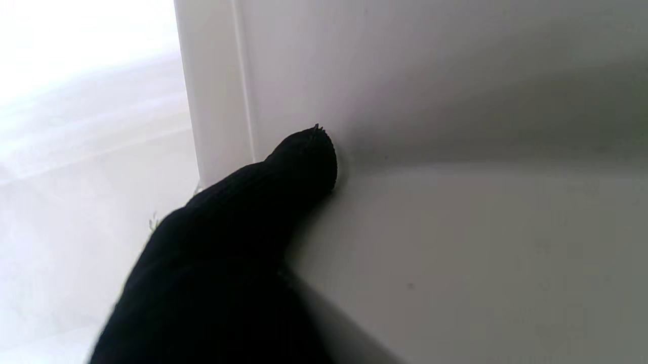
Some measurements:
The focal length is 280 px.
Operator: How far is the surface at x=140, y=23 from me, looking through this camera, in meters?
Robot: 0.264
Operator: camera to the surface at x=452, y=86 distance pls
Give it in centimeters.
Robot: 8.0
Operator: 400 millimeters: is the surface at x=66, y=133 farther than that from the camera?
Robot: no
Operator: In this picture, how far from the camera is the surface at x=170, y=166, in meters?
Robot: 0.277
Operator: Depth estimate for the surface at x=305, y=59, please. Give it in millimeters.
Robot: 122
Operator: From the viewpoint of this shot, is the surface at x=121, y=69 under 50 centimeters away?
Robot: yes
